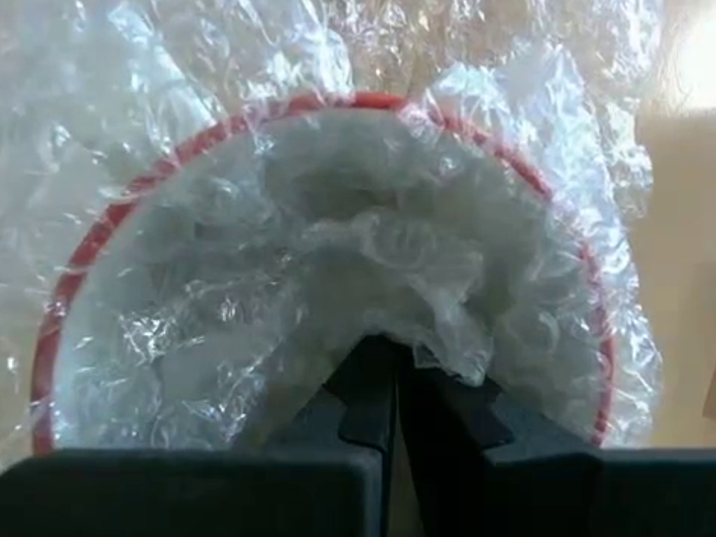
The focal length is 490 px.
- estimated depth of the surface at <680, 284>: 196 mm
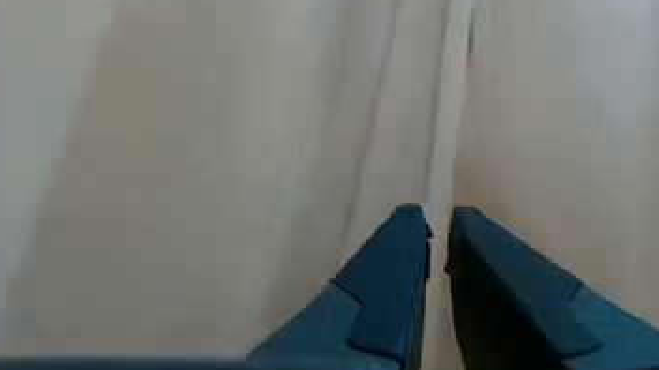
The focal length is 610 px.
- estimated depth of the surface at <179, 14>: 140 mm
